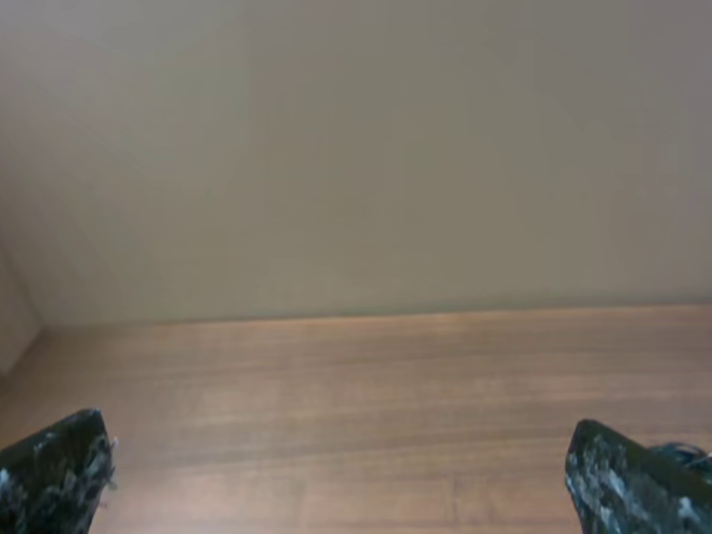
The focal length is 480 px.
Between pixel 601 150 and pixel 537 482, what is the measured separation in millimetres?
411

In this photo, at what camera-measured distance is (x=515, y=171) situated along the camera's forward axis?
0.636 m

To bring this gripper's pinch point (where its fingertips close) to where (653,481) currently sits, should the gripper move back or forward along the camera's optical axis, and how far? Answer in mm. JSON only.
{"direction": "back", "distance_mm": 24}

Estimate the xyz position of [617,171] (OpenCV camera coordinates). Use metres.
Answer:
(0.342, -0.125, 0.633)

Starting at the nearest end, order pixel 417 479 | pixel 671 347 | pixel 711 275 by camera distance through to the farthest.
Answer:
pixel 417 479 → pixel 671 347 → pixel 711 275

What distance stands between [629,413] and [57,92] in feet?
2.618

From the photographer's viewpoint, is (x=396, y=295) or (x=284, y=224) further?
(x=396, y=295)

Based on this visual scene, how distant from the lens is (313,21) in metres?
0.536

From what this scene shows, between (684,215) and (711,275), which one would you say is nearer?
(684,215)

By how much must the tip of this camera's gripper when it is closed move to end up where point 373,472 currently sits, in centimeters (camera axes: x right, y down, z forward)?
(2.2, 19.4, 43.8)

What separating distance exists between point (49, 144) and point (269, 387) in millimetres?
435

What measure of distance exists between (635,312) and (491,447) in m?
0.340

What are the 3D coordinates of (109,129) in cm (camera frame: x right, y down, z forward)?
(-31.8, -17.7, 60.9)

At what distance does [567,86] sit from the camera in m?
0.574

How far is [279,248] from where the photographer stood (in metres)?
0.708

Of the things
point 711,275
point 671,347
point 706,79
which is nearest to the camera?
point 706,79

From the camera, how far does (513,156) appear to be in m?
0.624

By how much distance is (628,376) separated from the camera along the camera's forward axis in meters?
0.619

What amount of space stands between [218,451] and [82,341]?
0.347 meters

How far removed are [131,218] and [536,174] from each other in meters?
0.564

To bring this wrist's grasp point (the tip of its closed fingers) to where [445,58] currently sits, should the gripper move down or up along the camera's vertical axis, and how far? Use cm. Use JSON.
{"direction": "up", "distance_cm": 27.5}

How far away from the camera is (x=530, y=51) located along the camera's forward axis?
1.810 ft

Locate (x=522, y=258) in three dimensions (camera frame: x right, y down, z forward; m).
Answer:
(0.245, -0.012, 0.713)

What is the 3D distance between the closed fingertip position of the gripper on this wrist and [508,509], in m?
0.475

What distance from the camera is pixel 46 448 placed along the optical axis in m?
0.074

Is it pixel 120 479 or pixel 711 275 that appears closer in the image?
pixel 120 479

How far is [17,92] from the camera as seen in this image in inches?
22.95
